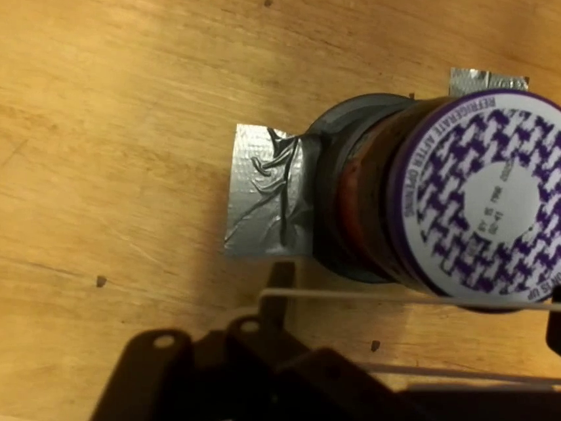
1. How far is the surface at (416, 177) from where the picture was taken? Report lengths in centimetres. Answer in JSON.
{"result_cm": 13}
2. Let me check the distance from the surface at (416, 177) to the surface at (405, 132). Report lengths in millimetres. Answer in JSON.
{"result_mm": 20}
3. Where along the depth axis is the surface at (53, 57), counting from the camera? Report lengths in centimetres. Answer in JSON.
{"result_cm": 25}
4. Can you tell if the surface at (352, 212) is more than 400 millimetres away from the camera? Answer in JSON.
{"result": false}
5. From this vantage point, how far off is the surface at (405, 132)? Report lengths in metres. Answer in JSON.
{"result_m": 0.14}
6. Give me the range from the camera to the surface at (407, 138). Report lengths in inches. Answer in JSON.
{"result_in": 5}
